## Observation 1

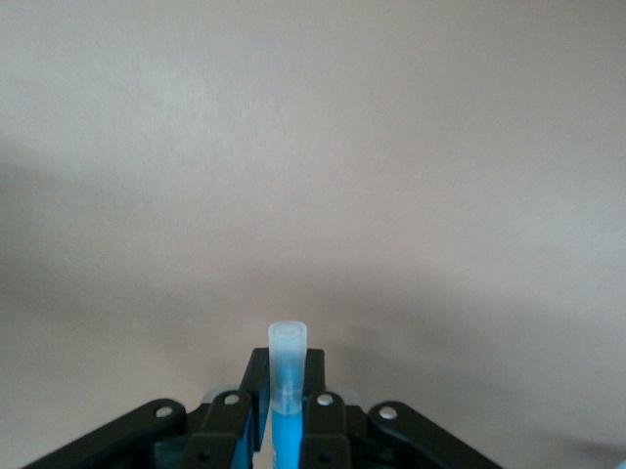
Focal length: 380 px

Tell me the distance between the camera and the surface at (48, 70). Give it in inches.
9.0 inches
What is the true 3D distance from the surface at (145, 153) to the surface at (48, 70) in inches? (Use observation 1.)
3.1 inches
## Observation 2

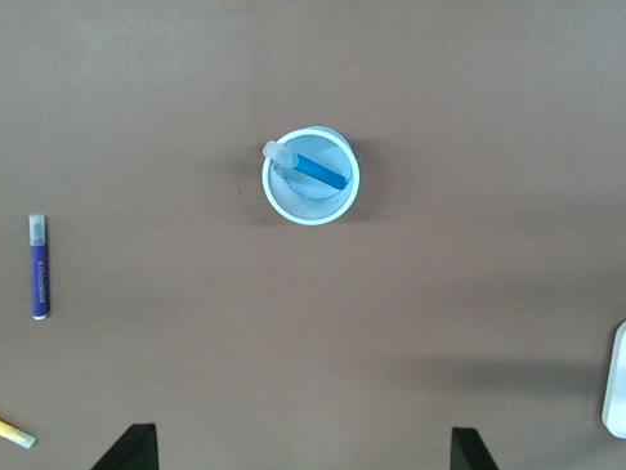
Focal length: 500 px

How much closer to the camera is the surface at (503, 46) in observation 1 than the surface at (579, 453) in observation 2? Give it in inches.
16.1 inches
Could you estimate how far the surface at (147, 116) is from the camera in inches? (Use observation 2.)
22.1 inches
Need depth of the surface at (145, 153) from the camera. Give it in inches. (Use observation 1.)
9.1 inches
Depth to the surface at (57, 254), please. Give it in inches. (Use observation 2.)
24.1 inches
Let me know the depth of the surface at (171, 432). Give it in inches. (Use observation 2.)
26.3 inches
